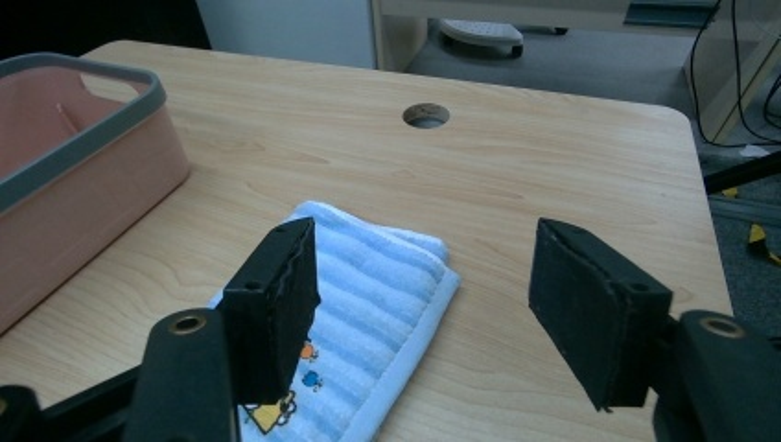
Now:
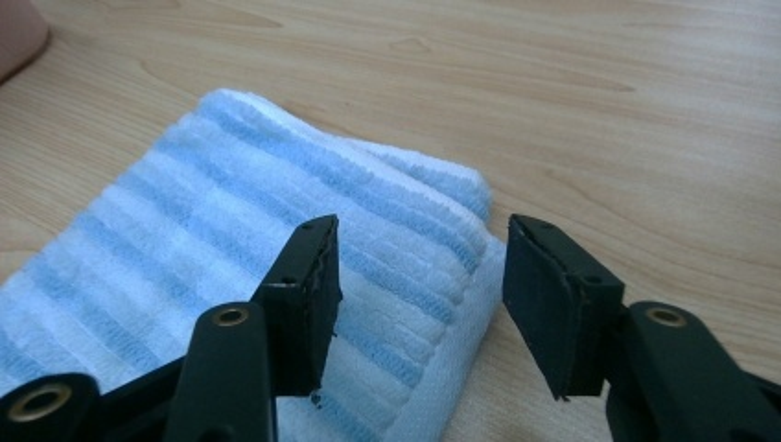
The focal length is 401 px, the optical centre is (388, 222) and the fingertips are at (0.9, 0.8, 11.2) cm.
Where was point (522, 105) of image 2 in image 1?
[464, 206]
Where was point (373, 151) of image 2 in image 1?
[389, 230]
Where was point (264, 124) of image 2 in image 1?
[335, 218]
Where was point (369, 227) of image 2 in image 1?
[389, 265]
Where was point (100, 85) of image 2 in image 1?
[224, 197]
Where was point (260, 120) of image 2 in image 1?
[334, 216]
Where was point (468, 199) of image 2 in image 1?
[436, 252]
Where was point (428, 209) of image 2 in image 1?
[417, 255]
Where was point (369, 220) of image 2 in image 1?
[389, 262]
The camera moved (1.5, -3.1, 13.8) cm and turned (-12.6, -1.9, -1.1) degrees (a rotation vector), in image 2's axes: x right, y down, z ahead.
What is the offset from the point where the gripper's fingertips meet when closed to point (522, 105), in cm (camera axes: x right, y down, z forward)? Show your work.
In image 1: (464, 206)
Lens distortion: small
Without the rotation = (464, 206) rotated by (12.6, 1.9, 1.1) degrees = (482, 117)
Shift in x = 482 - 522 = -40 px
Pixels from centre = 482 - 388 = 94 px
Depth = (focal length * move right - pixels from centre * move ahead) / shift = (401 * 1.5 - 94 * 13.8) / (-40) = (601.5 - 1297.2) / (-40) = -695.7 / (-40) = 17.4 cm
Right of the camera = (x - centre x) * depth / focal length = (522 - 388) * 17.4 / 401 = 5.8 cm
Down from the camera = (y - centre y) * depth / focal length = (105 - 222) * 17.4 / 401 = -5.1 cm
From the fingertips = (right, down, depth) - fingertips = (5.8, -5.1, 17.4) - (0.9, 0.8, 11.2) = (4.9, -5.9, 6.2) cm
Is that point where the fingertips would close? no
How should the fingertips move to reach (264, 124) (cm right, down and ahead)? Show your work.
In image 1: (335, 218)
Lens distortion: small
Without the rotation = (335, 218) rotated by (12.6, 1.9, 1.1) degrees = (348, 127)
Shift in x = 348 - 264 = 84 px
Pixels from centre = 348 - 388 = -40 px
Depth = (focal length * move right - pixels from centre * move ahead) / shift = (401 * 1.5 - (-40) * 13.8) / 84 = (601.5 - (-552)) / 84 = 1153.5 / 84 = 13.7 cm
Right of the camera = (x - centre x) * depth / focal length = (264 - 388) * 13.7 / 401 = -4.2 cm
Down from the camera = (y - centre y) * depth / focal length = (124 - 222) * 13.7 / 401 = -3.3 cm
From the fingertips = (right, down, depth) - fingertips = (-4.2, -3.3, 13.7) - (0.9, 0.8, 11.2) = (-5.1, -4.1, 2.5) cm
Is that point where the fingertips would close? no
